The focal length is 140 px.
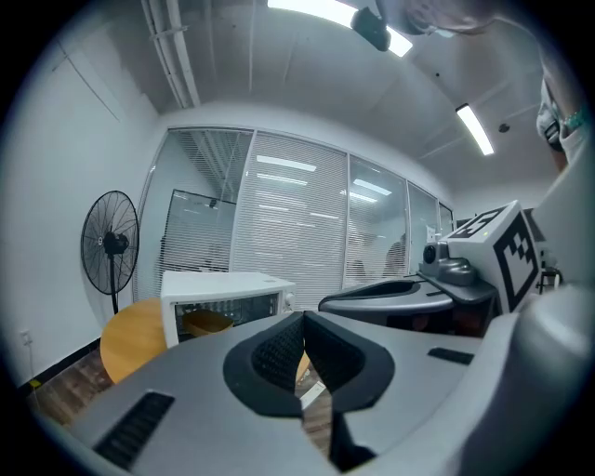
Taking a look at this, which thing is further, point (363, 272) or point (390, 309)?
point (363, 272)

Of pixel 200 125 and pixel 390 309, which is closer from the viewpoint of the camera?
pixel 390 309

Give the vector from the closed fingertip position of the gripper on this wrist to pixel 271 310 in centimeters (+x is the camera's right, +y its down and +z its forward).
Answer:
(-10.4, 21.0, 36.4)

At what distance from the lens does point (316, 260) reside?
4.347 ft

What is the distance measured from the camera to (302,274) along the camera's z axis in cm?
128.4

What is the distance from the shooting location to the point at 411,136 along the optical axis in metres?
1.759

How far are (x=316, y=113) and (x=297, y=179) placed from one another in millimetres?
1086

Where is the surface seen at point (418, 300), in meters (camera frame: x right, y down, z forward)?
(0.088, 0.045, 0.079)

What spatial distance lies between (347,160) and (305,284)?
4.885 feet

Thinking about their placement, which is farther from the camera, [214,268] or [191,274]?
[214,268]

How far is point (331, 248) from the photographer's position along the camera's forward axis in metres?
1.372

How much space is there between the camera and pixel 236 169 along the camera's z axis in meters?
1.240

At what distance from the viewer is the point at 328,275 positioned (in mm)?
1345

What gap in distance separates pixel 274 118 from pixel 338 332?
1962 millimetres

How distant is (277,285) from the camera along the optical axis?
46.2cm

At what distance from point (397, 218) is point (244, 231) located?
1.874 m

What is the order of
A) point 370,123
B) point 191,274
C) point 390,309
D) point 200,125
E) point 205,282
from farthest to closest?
point 370,123
point 200,125
point 191,274
point 205,282
point 390,309

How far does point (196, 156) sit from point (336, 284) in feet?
6.510

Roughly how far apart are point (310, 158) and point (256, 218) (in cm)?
88.2

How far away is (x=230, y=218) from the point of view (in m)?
1.222

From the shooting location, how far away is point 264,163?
1.271 meters

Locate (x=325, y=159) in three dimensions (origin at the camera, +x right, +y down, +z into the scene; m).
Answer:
(0.309, -0.897, 1.439)

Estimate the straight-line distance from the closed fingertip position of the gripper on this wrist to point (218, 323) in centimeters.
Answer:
50.0

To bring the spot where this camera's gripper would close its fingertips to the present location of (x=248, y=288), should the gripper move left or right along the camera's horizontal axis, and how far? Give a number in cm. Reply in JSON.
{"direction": "left", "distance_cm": 15.3}

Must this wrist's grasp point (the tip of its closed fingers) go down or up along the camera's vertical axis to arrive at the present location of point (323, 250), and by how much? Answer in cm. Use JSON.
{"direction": "down", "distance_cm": 6.1}

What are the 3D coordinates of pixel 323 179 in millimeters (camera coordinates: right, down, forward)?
(261, -627, 1407)

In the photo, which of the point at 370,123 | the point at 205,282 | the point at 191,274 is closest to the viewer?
the point at 205,282
